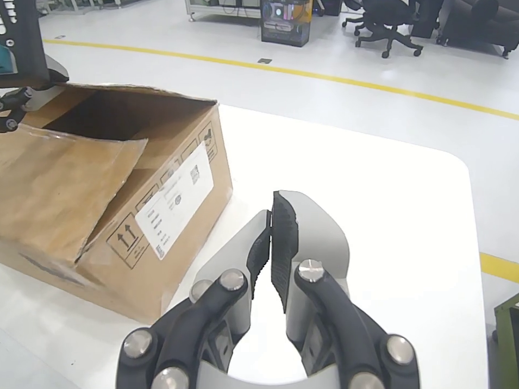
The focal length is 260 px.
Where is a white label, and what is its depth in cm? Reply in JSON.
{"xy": [164, 216], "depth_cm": 28.5}
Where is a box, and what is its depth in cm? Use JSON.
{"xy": [104, 196], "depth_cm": 22.3}
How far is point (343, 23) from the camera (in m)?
3.050
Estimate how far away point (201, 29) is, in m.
3.048
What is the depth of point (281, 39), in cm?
268.5
